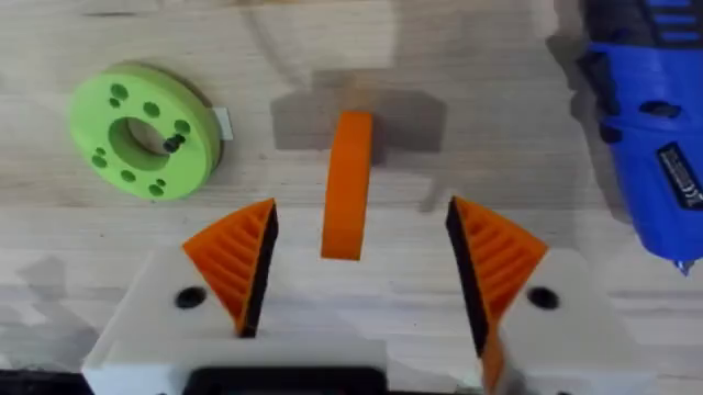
Q1. Measured from the camera, is pixel <112, 309> farther than the blue screwdriver seen at <648, 154>?
A1. yes

Q2. Estimate how far from the lens pixel <597, 165> is. In centimetres, please. A rough figure will do.
A2. 25 centimeters

Q3. does the camera sit more than 11 centimeters from the green disc seen at <143, 143>
A3. yes

Q4. How far back from the lens is pixel <623, 188> (centimetres)? A rough figure will do.
A4. 23 centimeters

Q5. What's the as-the-crow-flies distance from pixel <118, 199> to the green disc seen at <143, 143> (centimetres)? A rough figure will do.
A5. 6 centimeters

Q6. Distance of pixel <254, 199> from the lens (centimetres)? A rough figure will do.
A6. 29 centimeters

